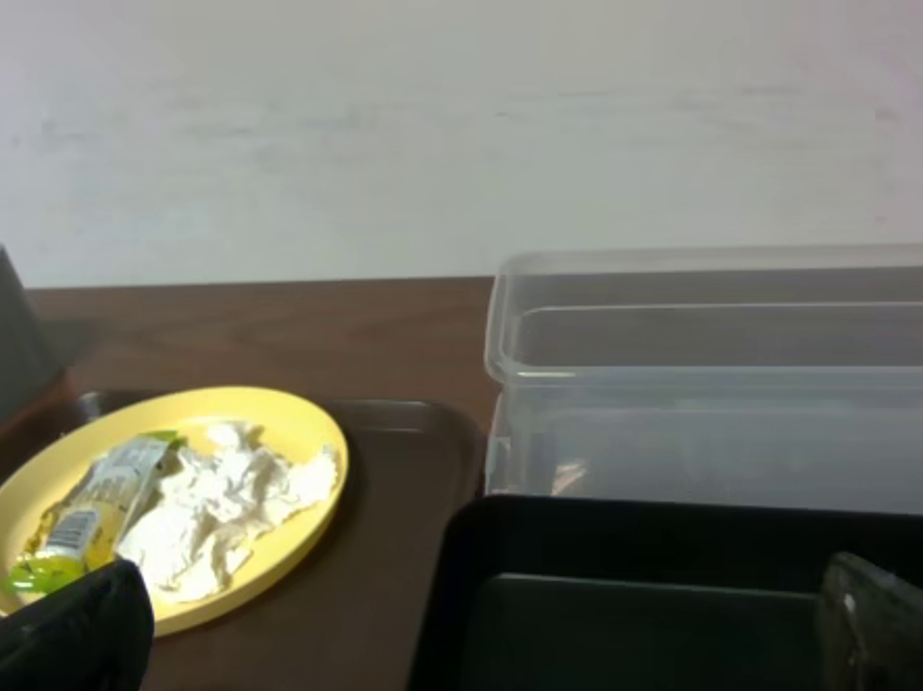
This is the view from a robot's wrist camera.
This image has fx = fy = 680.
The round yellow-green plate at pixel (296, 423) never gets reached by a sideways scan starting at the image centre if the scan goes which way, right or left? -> right
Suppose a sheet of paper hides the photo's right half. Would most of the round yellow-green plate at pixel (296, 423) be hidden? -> no
